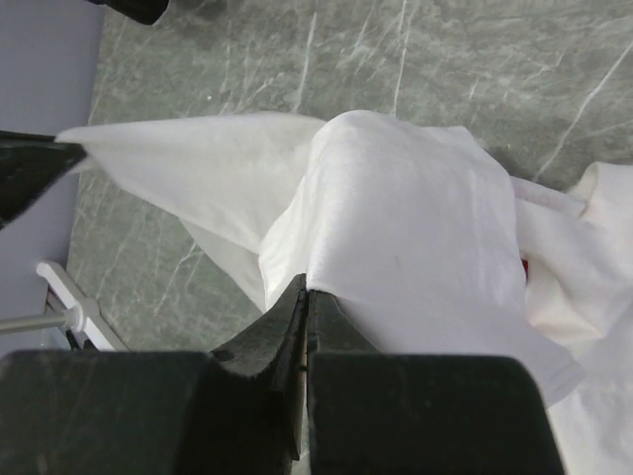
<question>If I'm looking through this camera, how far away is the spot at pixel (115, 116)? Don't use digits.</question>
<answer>Twenty-four inches</answer>
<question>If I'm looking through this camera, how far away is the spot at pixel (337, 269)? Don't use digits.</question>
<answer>Six inches</answer>
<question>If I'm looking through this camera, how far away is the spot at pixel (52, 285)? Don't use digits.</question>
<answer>Twenty-eight inches</answer>
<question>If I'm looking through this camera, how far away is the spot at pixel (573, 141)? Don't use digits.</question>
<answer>Ten inches</answer>
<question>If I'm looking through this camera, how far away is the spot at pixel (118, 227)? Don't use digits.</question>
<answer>Twenty-four inches</answer>
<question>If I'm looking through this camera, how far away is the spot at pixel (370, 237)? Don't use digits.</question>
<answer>Six inches</answer>
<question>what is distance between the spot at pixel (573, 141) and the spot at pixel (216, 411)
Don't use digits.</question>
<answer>Twelve inches</answer>
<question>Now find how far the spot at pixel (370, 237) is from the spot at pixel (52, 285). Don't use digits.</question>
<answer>Thirty-one inches</answer>
